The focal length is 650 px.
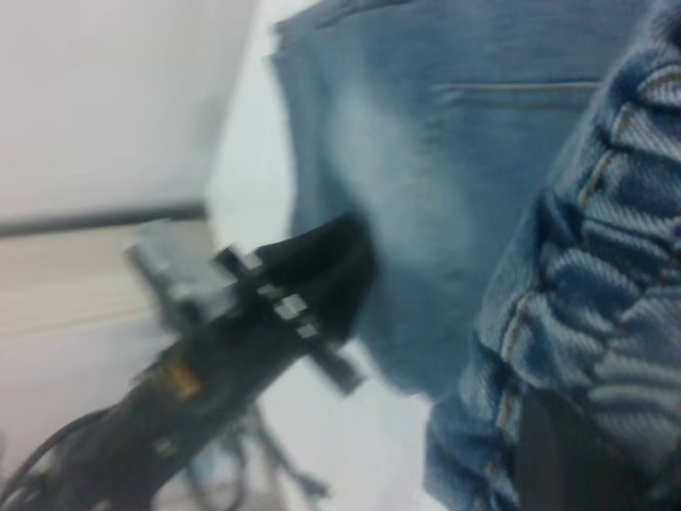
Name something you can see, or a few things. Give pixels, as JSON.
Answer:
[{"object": "ruched waistband", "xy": [627, 309]}]

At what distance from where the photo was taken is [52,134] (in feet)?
2.575

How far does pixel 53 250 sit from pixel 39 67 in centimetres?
36.0

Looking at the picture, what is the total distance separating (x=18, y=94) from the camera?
694mm

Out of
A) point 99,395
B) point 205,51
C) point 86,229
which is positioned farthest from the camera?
point 99,395

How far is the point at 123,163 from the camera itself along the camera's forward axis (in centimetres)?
90.4

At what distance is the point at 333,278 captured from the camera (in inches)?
15.26

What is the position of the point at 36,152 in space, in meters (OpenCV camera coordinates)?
(-0.370, -0.136, 0.810)

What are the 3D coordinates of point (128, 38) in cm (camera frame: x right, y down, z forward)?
(-21.0, -22.7, 66.2)

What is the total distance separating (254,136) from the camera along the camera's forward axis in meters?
0.713

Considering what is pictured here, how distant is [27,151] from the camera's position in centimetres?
80.3

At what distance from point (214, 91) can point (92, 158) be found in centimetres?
20.0

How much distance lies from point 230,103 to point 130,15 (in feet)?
0.646

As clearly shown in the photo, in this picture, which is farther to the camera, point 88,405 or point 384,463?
point 88,405

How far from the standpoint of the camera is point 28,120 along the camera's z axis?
2.442 ft

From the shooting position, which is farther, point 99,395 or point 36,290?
point 99,395

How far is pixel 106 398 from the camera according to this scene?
119.46 inches

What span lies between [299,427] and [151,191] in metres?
0.448
